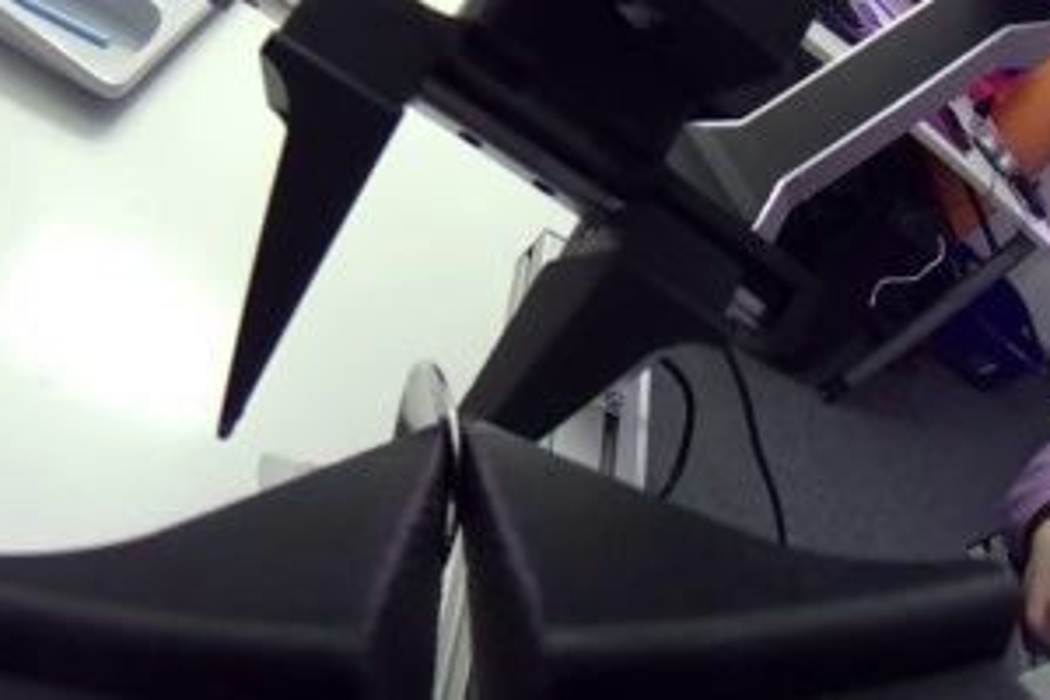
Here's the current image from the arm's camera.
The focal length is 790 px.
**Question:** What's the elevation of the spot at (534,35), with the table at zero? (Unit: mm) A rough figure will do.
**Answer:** 279

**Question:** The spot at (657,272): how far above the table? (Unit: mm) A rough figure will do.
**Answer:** 259

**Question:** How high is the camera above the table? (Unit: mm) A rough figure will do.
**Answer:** 349

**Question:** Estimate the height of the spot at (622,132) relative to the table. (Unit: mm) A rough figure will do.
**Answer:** 272

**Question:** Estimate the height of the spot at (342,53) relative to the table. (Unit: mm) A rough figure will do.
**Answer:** 262

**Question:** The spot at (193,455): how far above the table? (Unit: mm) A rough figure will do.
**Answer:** 0

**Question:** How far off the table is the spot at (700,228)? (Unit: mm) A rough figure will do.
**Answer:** 261

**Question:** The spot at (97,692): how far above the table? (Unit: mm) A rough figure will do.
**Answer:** 298

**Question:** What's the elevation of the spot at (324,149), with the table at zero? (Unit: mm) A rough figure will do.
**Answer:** 247

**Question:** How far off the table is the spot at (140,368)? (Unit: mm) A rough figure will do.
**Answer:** 0

